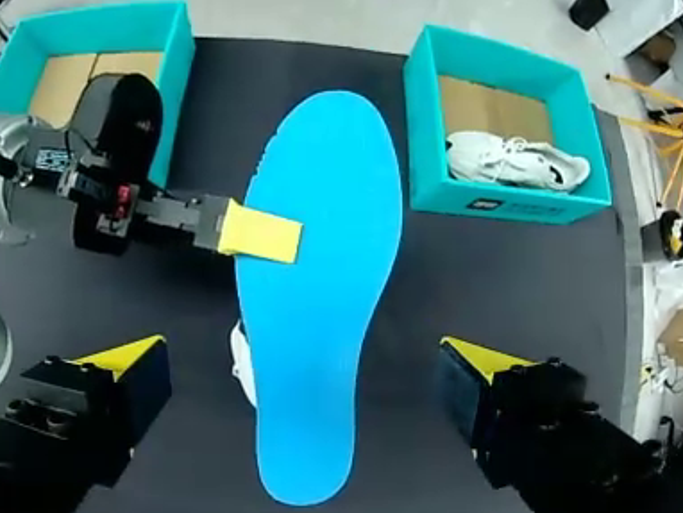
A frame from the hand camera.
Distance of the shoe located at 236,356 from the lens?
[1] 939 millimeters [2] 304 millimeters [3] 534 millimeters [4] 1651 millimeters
3
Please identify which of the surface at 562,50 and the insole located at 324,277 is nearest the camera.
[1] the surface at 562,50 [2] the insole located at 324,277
2
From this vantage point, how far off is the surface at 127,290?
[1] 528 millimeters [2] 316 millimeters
1
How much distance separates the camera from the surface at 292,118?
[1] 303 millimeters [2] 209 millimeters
2
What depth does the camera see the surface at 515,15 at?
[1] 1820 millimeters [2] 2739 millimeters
1
